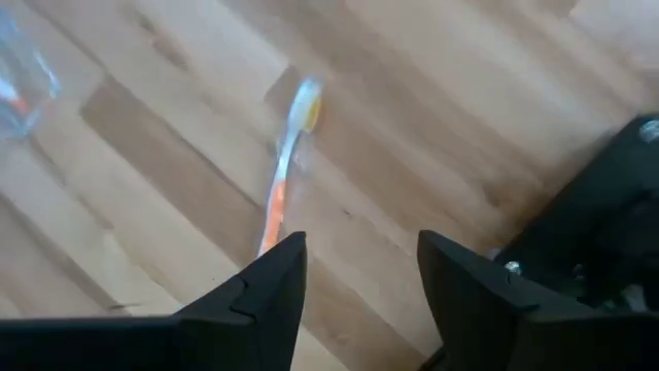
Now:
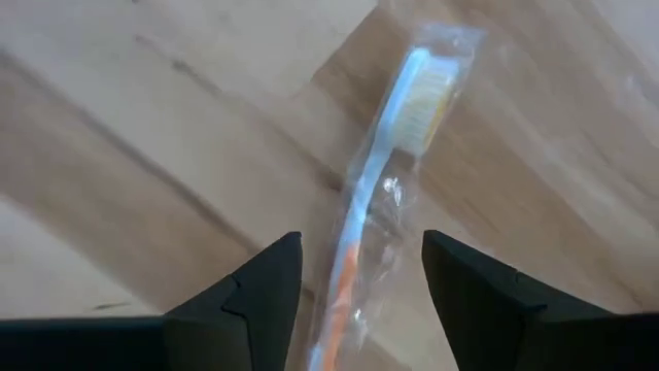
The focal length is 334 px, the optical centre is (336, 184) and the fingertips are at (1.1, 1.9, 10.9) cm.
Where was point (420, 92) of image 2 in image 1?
[305, 103]
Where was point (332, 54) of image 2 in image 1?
[272, 87]
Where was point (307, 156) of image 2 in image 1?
[259, 134]
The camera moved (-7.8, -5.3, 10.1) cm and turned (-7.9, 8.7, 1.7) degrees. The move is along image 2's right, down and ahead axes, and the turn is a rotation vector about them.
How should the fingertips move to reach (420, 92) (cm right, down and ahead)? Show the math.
Same point in image 1: (305, 103)
Lens distortion: small
With the camera's turn undone = (305, 103) rotated by (7.9, -8.7, -1.7) degrees = (247, 51)
Parallax in x = 247 - 420 = -173 px
Pixels from centre = 247 - 336 = -89 px
Depth = (focal length * move right - pixels from centre * move ahead) / parallax = (334 * (-7.8) - (-89) * 10.1) / (-173) = (-2605.2 - (-898.9)) / (-173) = -1706.3 / (-173) = 9.9 cm
Right of the camera = (x - centre x) * depth / focal length = (420 - 336) * 9.9 / 334 = 2.5 cm
Down from the camera = (y - centre y) * depth / focal length = (92 - 184) * 9.9 / 334 = -2.7 cm
Offset = (right, down, depth) - fingertips = (2.5, -2.7, 9.9) - (1.1, 1.9, 10.9) = (1.4, -4.6, -1.0) cm
Between the fingers? no
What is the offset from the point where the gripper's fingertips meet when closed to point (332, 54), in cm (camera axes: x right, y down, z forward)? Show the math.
Same point in image 1: (272, 87)
Lens distortion: small
With the camera's turn undone = (272, 87) rotated by (7.9, -8.7, -1.7) degrees = (208, 32)
Parallax in x = 208 - 332 = -124 px
Pixels from centre = 208 - 336 = -128 px
Depth = (focal length * move right - pixels from centre * move ahead) / parallax = (334 * (-7.8) - (-128) * 10.1) / (-124) = (-2605.2 - (-1292.8)) / (-124) = -1312.4 / (-124) = 10.6 cm
Right of the camera = (x - centre x) * depth / focal length = (332 - 336) * 10.6 / 334 = -0.1 cm
Down from the camera = (y - centre y) * depth / focal length = (54 - 184) * 10.6 / 334 = -4.1 cm
Offset = (right, down, depth) - fingertips = (-0.1, -4.1, 10.6) - (1.1, 1.9, 10.9) = (-1.2, -6.0, -0.3) cm
Between the fingers? no
